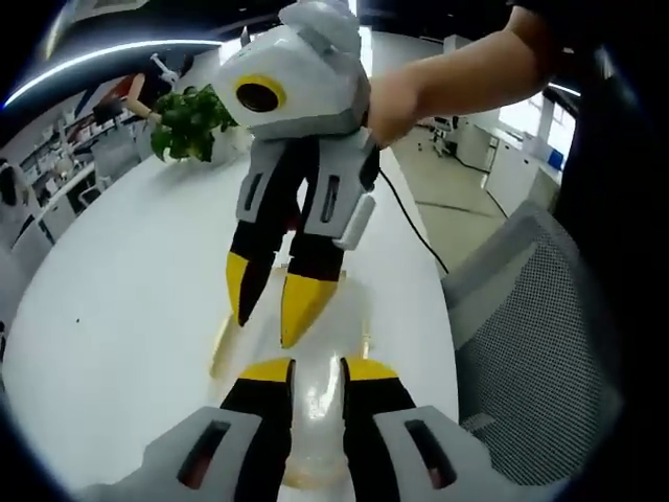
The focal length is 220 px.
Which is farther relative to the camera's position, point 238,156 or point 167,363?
point 238,156

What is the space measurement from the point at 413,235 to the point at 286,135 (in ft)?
0.95

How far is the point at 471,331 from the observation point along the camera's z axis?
237 mm

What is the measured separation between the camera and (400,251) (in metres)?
0.33

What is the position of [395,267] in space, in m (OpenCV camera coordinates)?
(0.097, 0.019, 0.307)

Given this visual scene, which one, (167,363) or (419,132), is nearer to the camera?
(167,363)

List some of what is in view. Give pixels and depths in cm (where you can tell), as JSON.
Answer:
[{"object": "clear plastic food container", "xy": [314, 418]}, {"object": "leafy green potted plant", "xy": [190, 120], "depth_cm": 40.4}, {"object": "grey mesh office chair", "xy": [544, 345]}, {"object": "white round-edged table", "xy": [125, 304]}]

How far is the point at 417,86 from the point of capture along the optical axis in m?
0.14

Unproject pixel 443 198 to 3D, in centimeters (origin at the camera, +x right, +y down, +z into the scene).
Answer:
(122.3, -58.9, 206.1)

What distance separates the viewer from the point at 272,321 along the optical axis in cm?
24.4

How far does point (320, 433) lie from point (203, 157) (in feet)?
2.21

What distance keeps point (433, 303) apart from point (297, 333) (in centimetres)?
21.1

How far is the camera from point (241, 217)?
0.14 metres

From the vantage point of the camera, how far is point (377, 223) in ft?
1.24

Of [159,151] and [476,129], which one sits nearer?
[159,151]

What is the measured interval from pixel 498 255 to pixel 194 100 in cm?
71.1

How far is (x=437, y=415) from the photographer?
0.171 feet

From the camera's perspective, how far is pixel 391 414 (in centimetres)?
5.7
